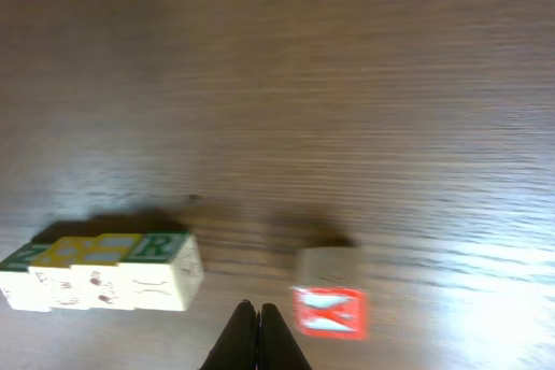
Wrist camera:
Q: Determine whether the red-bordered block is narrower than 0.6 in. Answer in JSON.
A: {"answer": false}
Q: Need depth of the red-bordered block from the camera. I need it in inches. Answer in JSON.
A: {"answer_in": 6.1}
